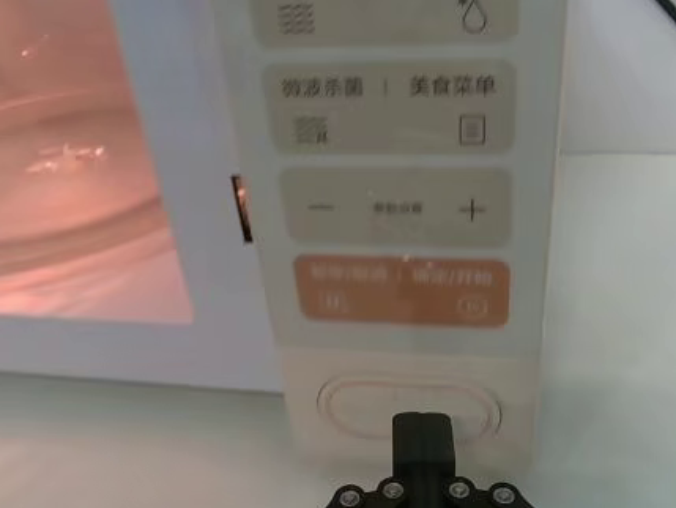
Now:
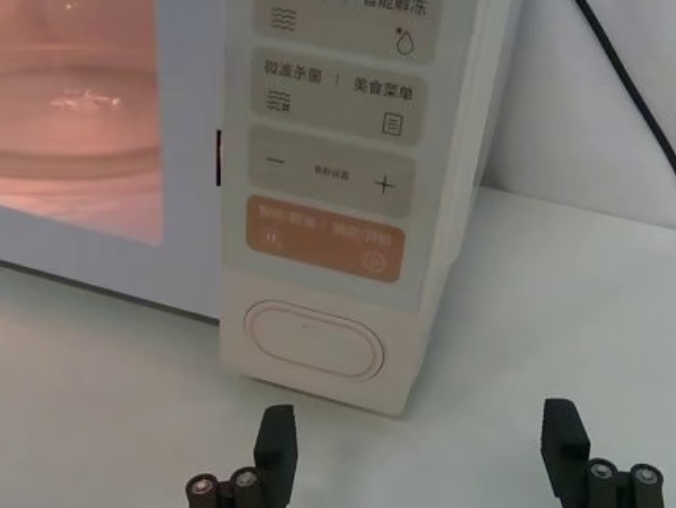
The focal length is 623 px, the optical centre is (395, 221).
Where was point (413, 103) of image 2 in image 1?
[497, 96]
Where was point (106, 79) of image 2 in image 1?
[83, 127]
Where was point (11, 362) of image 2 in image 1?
[49, 499]
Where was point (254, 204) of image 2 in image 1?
[303, 265]
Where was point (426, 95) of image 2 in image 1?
[514, 82]
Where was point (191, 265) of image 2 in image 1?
[238, 351]
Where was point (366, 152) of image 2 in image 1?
[441, 173]
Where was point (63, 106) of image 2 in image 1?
[42, 170]
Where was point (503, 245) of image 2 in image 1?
[565, 217]
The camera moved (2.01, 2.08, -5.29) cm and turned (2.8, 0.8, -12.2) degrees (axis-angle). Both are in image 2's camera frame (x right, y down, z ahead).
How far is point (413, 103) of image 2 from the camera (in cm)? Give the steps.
In image 1: (497, 96)
Lens distortion: small
With the camera's turn undone = (497, 96) rotated by (-2.8, -0.8, 12.2) degrees = (508, 151)
Parallax in x = 508 - 413 = 95 px
Pixels from centre = 508 - 395 = 113 px
Depth = (focal length * move right - pixels from centre * move ahead) / parallax = (623 * 2.01 - 113 * (-5.29)) / 95 = (1252.23 - (-597.77)) / 95 = 1850 / 95 = 19.5 cm
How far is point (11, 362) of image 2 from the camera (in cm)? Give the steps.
In image 1: (49, 499)
Lens distortion: small
With the camera's turn undone = (49, 499) rotated by (-2.8, -0.8, 12.2) degrees = (-26, 455)
Parallax in y = 455 - 362 = 93 px
Pixels from centre = 455 - 221 = 234 px
Depth = (focal length * move down - pixels from centre * move ahead) / parallax = (623 * 2.08 - 234 * (-5.29)) / 93 = (1295.84 - (-1237.86)) / 93 = 2533.7 / 93 = 27.2 cm
